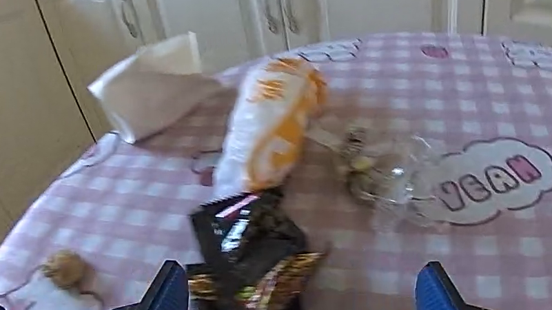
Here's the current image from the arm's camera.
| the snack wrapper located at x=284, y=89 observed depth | 229 mm |
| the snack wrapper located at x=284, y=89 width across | 41 mm |
